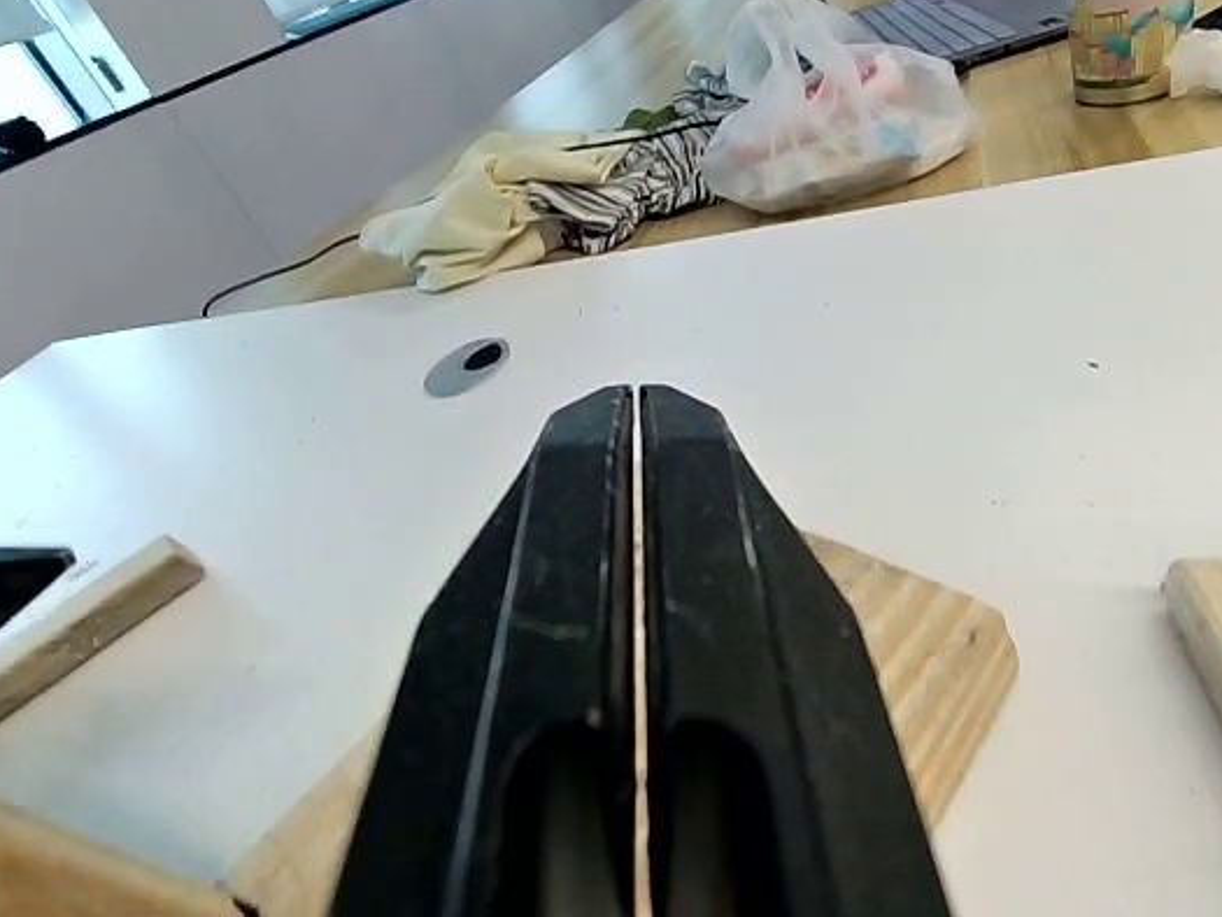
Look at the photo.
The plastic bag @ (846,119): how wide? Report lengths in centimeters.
around 15.0 centimeters

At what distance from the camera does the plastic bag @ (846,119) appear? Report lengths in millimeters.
around 473 millimeters

